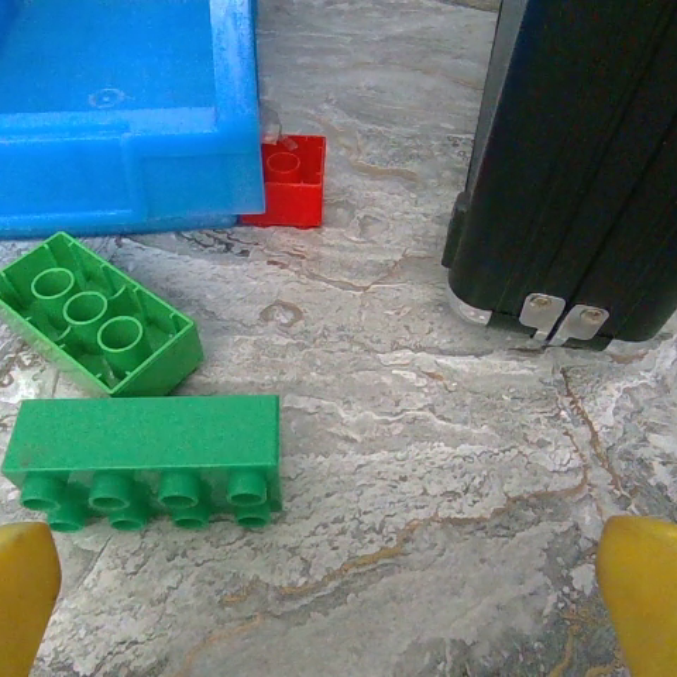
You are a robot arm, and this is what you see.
If a pointer moved straight across the picture from right to left, would it pass the red brick at (x=284, y=181) before the side-lying green brick at (x=141, y=452)?

yes

Sorting items by how far they are from the camera, farthest first, does the red brick at (x=284, y=181) come after the side-lying green brick at (x=141, y=452)?

no

Would cropping away the right half of this picture keep the upright case at (x=618, y=155) in view?

no

If an editor dragged the two together until they overlapped, respecting occlusion by depth, which of the side-lying green brick at (x=141, y=452) or the red brick at (x=284, y=181) would stay fully visible?

the side-lying green brick

From the camera's view, is it untrue that the red brick at (x=284, y=181) is not to the right of the side-lying green brick at (x=141, y=452)?

yes

In a Cartesian frame with y pointing up over the image, would subtracting the y of the red brick at (x=284, y=181) from the y of the side-lying green brick at (x=141, y=452) give a negative or positive number?

negative

